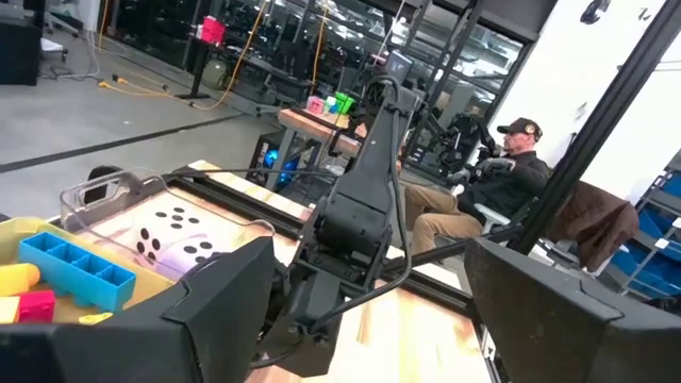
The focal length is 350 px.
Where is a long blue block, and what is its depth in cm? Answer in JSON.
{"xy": [79, 275], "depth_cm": 39.5}
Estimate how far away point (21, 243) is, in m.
0.39
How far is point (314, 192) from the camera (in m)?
2.85
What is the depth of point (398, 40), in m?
4.17
